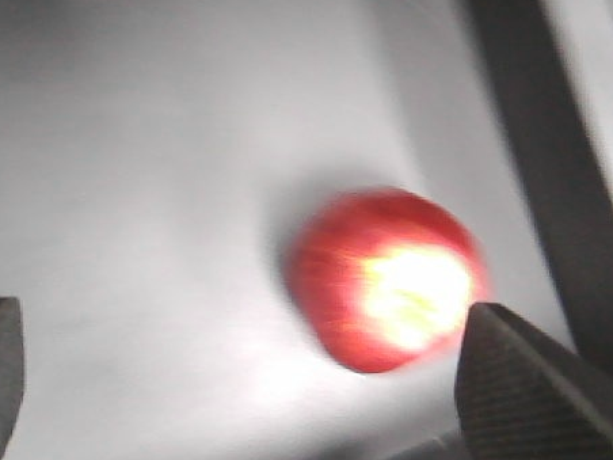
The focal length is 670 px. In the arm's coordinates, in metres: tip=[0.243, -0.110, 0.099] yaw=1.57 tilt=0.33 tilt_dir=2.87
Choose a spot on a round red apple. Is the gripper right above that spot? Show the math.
Round red apple: pixel (385, 270)
Where the gripper would land: (202, 217)
Error right in the image ≈ 0.061 m
Error up in the image ≈ -0.008 m
Image right, in the arm's axes = (cos(yaw), sin(yaw)) = (cos(1.57), sin(1.57)) = (0.001, 1.000)
Image up, in the arm's axes = (-sin(yaw), cos(yaw)) = (-1.000, 0.001)
Move = error right * image right + error up * image up = 0.061 * (0.001, 1.000) + (-0.008) * (-1.000, 0.001) = (0.008, 0.061) m
Goal = tip + move = (0.243, -0.110) + (0.008, 0.061) = (0.251, -0.049) m
Length of the move = sqrt(0.008^2 + 0.061^2) = 0.062 m
Lined up (within 0.02 m)? 0.062 >= 0.02, so no
